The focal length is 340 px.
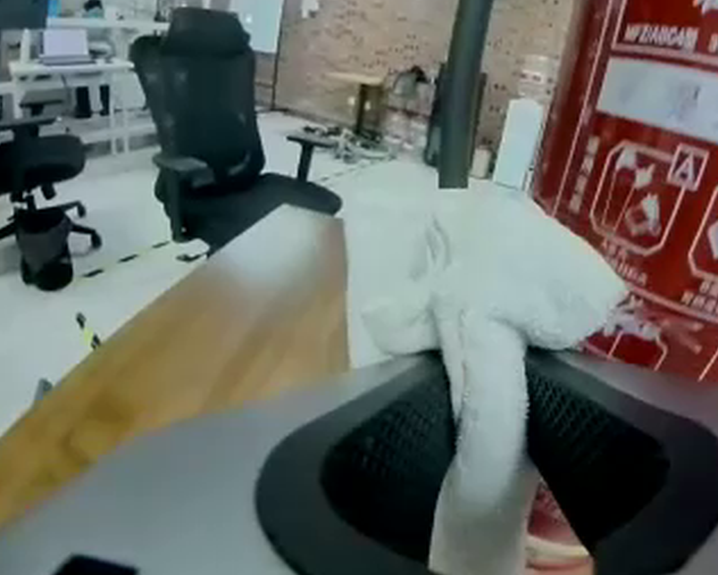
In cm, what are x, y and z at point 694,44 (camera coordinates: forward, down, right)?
(3.7, -4.9, 7.0)

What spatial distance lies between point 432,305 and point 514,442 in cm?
4.9

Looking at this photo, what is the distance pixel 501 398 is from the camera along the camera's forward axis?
0.307ft

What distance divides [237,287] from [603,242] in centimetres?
38.5

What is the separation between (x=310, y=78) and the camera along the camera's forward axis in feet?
12.785

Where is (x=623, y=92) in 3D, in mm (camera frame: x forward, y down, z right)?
(57, -46, 64)

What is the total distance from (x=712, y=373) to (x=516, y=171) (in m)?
3.222

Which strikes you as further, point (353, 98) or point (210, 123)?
point (353, 98)

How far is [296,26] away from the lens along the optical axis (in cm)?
367.9

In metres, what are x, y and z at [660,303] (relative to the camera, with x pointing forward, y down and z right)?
(0.067, 0.010, 0.073)

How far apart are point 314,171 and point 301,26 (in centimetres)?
243.8

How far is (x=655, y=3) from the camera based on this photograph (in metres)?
0.040

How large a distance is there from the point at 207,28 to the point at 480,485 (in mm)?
1515

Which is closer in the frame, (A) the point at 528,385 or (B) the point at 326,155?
(A) the point at 528,385

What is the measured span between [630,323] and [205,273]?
0.426m

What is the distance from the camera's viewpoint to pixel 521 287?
0.293 feet

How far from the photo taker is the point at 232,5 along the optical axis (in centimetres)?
376.1

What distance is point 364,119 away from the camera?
3594mm

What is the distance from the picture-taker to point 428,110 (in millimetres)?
3069

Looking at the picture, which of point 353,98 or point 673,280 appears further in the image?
point 353,98

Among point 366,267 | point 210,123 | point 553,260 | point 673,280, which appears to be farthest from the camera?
point 210,123

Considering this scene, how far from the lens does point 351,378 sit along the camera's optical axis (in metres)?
0.094

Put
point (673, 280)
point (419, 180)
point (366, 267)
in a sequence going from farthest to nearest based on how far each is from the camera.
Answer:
point (419, 180) → point (366, 267) → point (673, 280)
